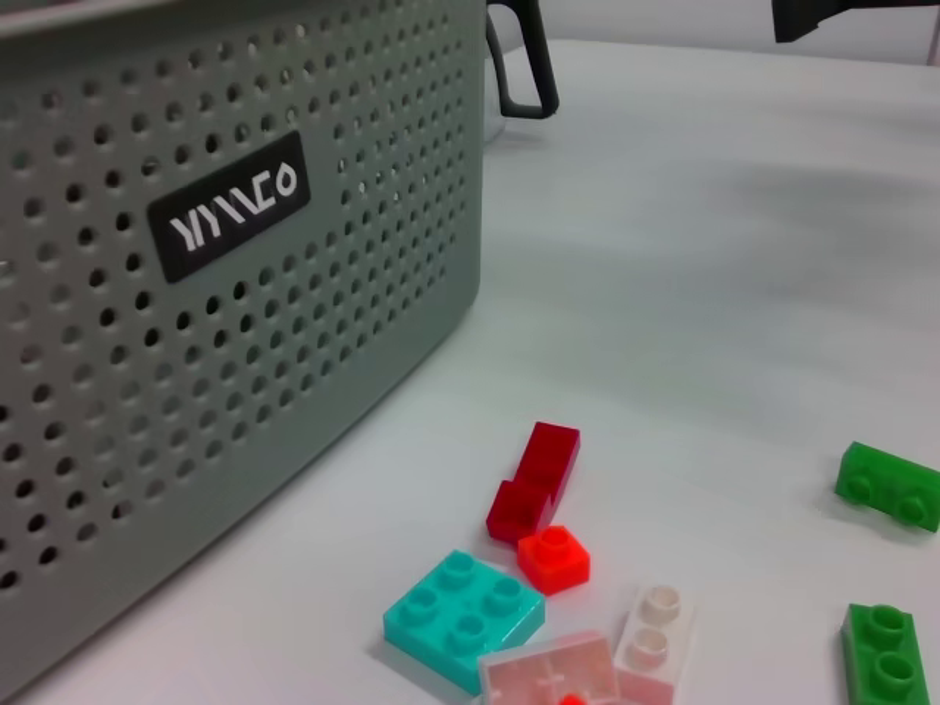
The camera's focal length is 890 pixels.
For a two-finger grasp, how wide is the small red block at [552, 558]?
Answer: 18 mm.
